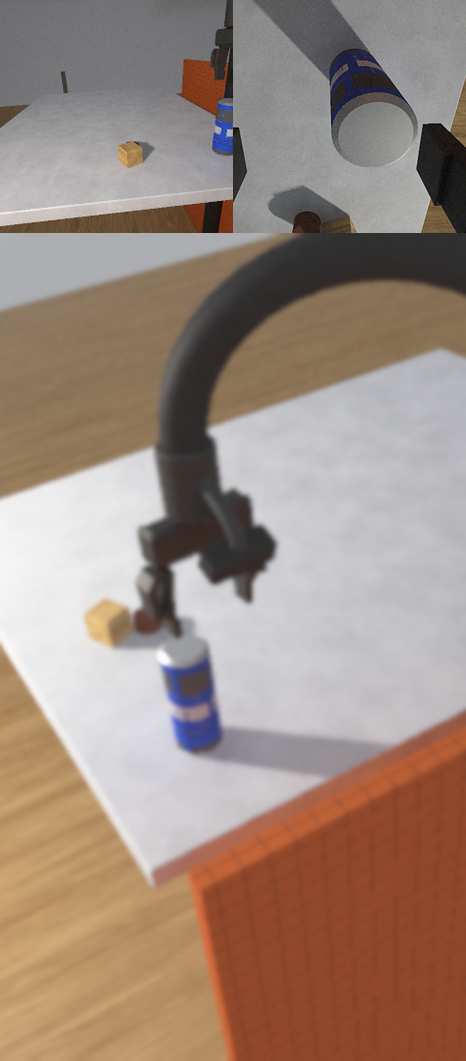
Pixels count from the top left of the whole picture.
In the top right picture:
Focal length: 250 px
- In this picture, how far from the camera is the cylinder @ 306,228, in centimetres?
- About 34.3 cm.
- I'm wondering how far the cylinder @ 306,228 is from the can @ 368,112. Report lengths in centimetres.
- About 25.8 cm.
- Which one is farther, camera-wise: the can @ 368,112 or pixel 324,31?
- Pixel 324,31.
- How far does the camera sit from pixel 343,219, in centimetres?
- About 36.5 cm.
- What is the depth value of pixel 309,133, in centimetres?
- About 30.2 cm.
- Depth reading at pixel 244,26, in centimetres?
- About 24.0 cm.
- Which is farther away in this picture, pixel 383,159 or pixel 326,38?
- Pixel 326,38.
